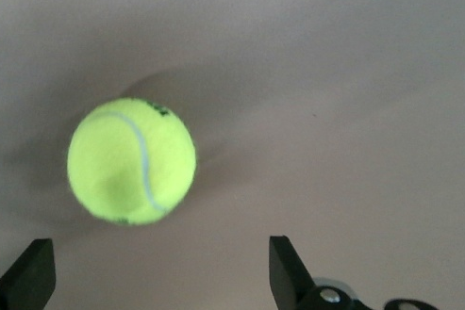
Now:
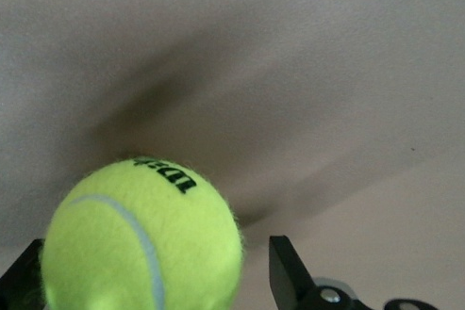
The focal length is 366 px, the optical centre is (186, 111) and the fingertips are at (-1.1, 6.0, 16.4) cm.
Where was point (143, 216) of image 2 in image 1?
[138, 123]
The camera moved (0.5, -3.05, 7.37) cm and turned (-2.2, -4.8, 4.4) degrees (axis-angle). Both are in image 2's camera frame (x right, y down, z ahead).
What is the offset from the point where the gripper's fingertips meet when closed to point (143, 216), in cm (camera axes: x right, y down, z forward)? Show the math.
In image 1: (138, 123)
Lens distortion: small
With the camera's turn undone = (138, 123) rotated by (2.2, 4.8, -4.4) degrees = (169, 111)
Parallax in y = 111 - 216 = -105 px
Pixels from centre = 111 - 111 = 0 px
Depth = (focal length · move down - pixels from centre · move ahead) / parallax = (366 · (-3.05) - 0 · 7.37) / (-105) = (-1116.3 - 0) / (-105) = -1116.3 / (-105) = 10.6 cm
Right of the camera = (x - centre x) · depth / focal length = (143 - 186) · 10.6 / 366 = -1.2 cm
Down from the camera = (y - centre y) · depth / focal length = (216 - 111) · 10.6 / 366 = 3.0 cm
Offset = (right, down, depth) - fingertips = (-1.2, 3.0, 10.6) - (-1.1, 6.0, 16.4) = (-0.1, -3.0, -5.8) cm
Would the fingertips close on that exact spot? no
